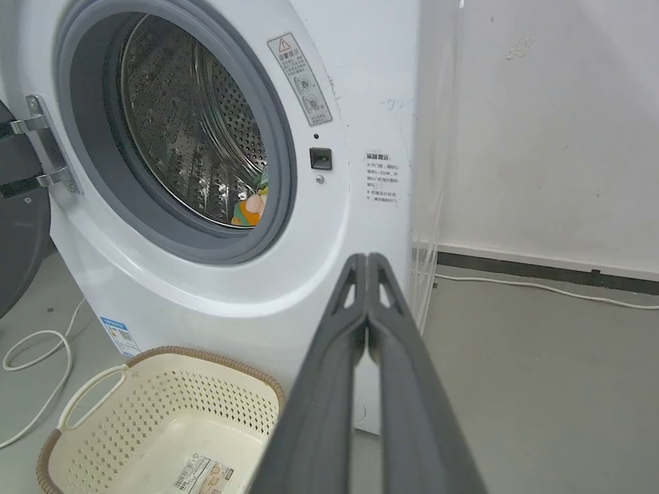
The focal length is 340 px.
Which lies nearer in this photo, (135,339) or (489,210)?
(135,339)

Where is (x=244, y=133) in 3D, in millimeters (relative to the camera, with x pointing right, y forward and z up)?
(-160, 641, 213)

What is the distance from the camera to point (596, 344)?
664 mm

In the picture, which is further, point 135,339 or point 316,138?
point 135,339

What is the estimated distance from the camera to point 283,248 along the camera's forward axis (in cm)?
42.7

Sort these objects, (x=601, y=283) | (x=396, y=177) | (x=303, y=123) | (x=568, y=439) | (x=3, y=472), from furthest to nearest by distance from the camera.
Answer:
(x=601, y=283) → (x=3, y=472) → (x=568, y=439) → (x=303, y=123) → (x=396, y=177)

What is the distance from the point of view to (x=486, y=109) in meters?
0.699

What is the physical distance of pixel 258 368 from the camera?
56.5 cm

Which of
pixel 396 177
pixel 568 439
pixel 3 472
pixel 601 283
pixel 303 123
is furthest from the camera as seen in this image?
pixel 601 283

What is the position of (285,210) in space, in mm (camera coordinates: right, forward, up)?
(-51, 392, 43)

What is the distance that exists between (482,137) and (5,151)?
82.3 centimetres

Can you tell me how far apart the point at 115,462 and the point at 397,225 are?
591 millimetres

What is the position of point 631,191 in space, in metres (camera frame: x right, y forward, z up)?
(0.653, 0.660, 0.120)

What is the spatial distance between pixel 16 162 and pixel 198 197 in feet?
0.780

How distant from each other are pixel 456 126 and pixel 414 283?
50.6 centimetres

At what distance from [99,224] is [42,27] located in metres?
0.271

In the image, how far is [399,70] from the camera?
0.830 ft

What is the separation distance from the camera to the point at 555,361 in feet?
2.122

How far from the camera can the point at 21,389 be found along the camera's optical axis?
2.451 ft

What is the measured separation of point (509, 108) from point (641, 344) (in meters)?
0.582

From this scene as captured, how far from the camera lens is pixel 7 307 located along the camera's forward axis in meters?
0.516

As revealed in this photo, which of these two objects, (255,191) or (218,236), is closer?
(218,236)

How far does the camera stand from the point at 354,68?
0.872ft
